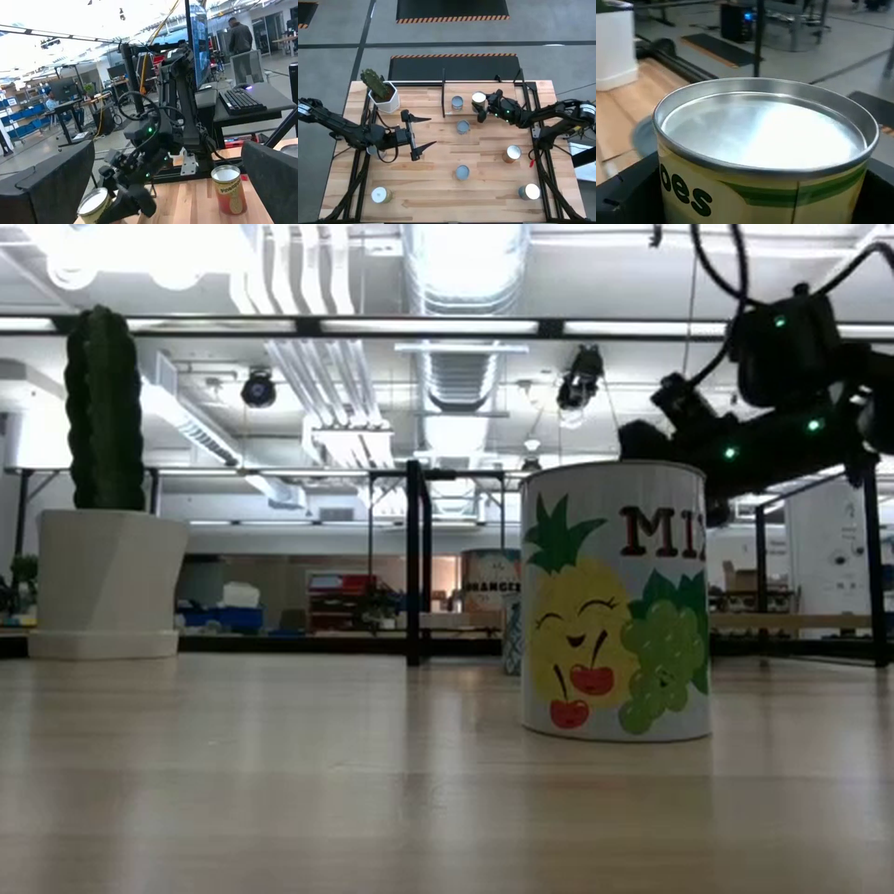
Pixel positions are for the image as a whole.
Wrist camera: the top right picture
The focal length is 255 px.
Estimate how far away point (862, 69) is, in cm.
262.0
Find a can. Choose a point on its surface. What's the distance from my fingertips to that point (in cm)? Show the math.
Where the fingertips would meet: pixel (760, 158), depth ≈ 10.9 cm
Can: pixel (765, 181), depth ≈ 5.8 cm
Ahead = object depth − fingertip depth = 5.8 − 10.9 = -5.1 cm
Right of the fingertips ≈ -0.4 cm
Down from the fingertips ≈ -0.3 cm
Total distance = √(ahead² + right² + down²) = √((-5.1)² + (-0.4)² + (-0.3)²) = 5.1 cm
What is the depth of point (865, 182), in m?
0.080
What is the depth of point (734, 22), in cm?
324.2
